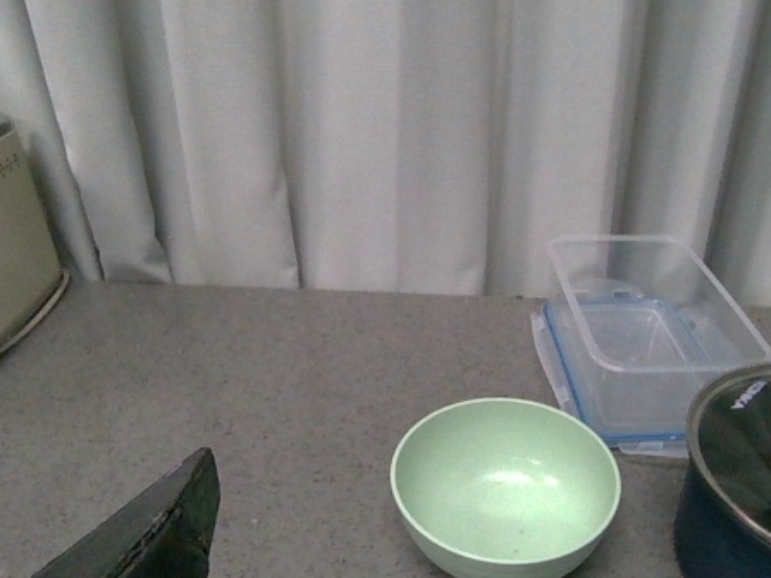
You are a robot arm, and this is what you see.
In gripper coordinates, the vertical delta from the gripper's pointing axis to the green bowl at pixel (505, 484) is 260 mm down.
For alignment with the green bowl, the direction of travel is right.
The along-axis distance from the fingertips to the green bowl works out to 264 mm.
